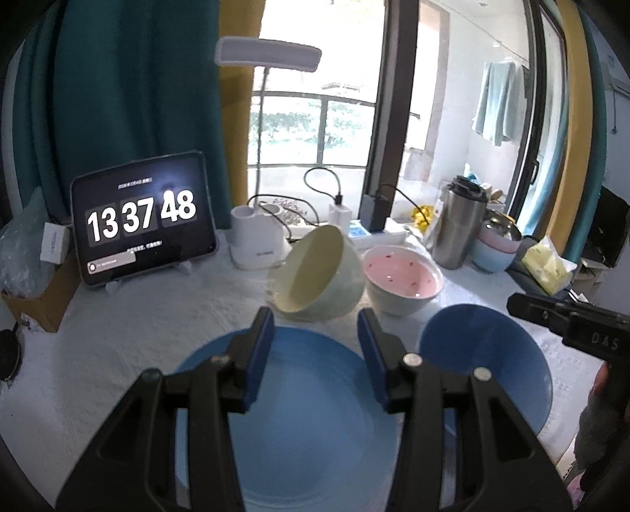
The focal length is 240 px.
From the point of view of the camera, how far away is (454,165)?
2206 mm

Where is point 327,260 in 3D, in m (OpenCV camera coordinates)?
(0.018, 0.008, 0.302)

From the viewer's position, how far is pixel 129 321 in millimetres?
238

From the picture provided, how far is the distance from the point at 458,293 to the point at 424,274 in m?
0.093

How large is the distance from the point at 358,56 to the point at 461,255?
6.695 feet

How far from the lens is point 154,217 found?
0.312m

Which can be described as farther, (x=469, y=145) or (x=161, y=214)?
(x=469, y=145)

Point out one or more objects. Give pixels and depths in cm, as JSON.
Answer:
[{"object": "green bowl", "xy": [315, 276], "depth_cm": 31.1}, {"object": "light blue plate", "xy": [291, 425], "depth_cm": 17.1}, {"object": "pink bowl", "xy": [402, 280], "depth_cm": 36.0}]

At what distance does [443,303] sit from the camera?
1.112 ft

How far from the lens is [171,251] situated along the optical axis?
330 mm

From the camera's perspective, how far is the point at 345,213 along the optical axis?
403mm

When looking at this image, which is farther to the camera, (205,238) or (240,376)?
(205,238)

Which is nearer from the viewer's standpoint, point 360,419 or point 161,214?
point 360,419

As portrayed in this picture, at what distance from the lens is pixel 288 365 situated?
8.76 inches

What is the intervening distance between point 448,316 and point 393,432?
125 millimetres

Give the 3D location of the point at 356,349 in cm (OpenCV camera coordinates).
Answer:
(5.0, 11.1, 26.3)

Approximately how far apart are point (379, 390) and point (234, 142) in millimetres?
394

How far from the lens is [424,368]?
2.75 inches
